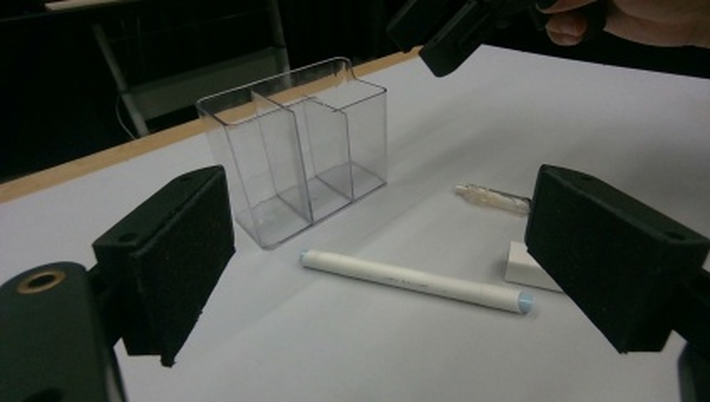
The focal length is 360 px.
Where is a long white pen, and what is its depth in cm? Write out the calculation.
Position in the image: (494, 297)
Endpoints: (302, 255), (531, 304)
Span in pixels = sqrt((531 - 302)^2 + (304 - 255)^2) = 234 px
Physical span ≈ 14.5 cm
Distance = focal length * physical span / span in pixels = 360 * 14.5 / 234 = 22.3 cm
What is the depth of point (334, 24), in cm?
237.5
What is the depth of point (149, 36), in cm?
160.7
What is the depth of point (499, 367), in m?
0.187
